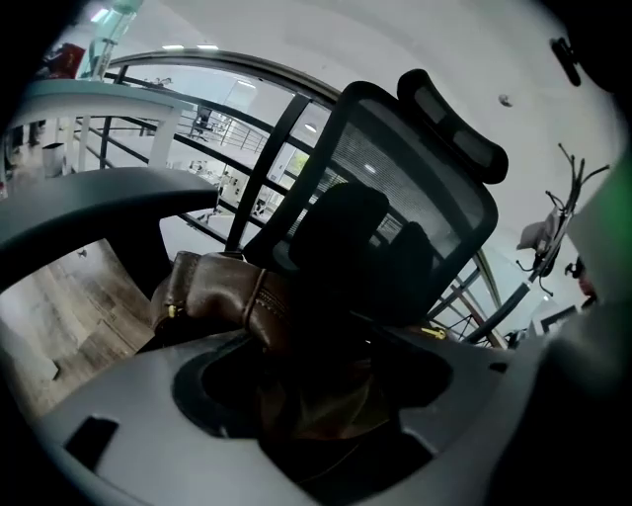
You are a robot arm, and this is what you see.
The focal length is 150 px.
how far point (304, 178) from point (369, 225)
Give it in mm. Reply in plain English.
approx 157mm
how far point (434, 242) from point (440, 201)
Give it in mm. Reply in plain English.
approx 97mm
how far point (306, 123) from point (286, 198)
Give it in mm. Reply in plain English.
approx 380mm
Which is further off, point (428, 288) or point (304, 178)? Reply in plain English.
That's point (428, 288).
